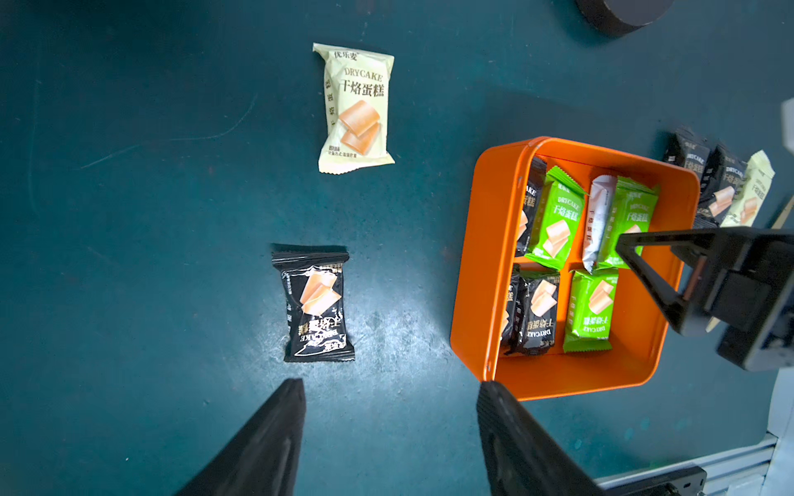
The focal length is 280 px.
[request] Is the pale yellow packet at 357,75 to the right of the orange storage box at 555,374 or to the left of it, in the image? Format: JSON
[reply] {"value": "left"}
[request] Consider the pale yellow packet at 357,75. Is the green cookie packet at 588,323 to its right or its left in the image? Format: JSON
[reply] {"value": "right"}
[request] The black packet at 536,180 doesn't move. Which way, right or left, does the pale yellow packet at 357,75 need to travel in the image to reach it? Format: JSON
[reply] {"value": "right"}
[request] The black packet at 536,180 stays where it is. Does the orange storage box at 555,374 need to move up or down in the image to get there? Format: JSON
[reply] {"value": "up"}
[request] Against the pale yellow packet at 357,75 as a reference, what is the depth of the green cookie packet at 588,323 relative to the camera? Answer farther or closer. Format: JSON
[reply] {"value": "farther"}
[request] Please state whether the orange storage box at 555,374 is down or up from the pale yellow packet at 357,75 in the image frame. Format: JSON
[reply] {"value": "down"}
